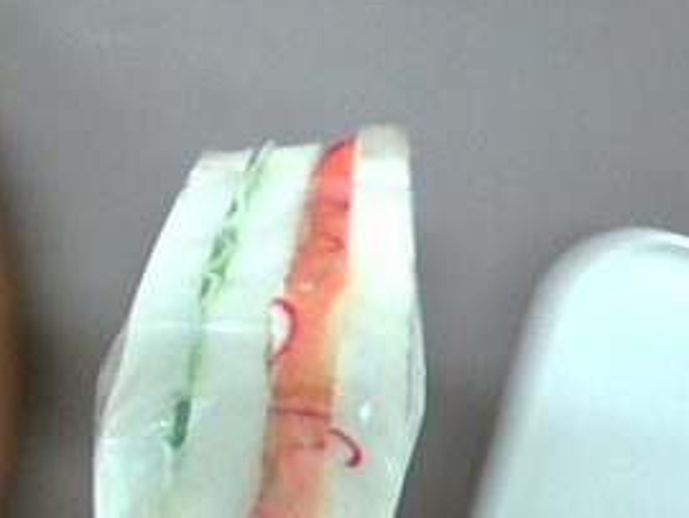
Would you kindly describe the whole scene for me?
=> A sandwich in clear wrapping, with layers of white bread, a green filling and an orange-red filling, stands out against a plain grey surface. A pale, smooth object with a rounded corner is partly visible at the lower right. A blurry brownish shape also shows at the left edge.
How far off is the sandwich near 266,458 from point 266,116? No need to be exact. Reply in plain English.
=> Taking depth into account, point 266,116 and the sandwich near 266,458 are 188 mm apart.
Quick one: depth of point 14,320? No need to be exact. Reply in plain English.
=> The distance from the camera to point 14,320 is 313 mm.
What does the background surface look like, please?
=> Plain and grey
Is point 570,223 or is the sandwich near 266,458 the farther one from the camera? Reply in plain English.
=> Of point 570,223 and the sandwich near 266,458, the one sitting further away is point 570,223.
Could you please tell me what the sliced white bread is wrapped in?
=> Clear plastic wrapping
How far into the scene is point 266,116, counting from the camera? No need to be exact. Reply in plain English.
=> By my estimate, point 266,116 is 316 mm from the camera.
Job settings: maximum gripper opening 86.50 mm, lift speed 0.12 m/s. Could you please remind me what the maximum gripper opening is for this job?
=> The maximum gripper opening is 86.50 mm.
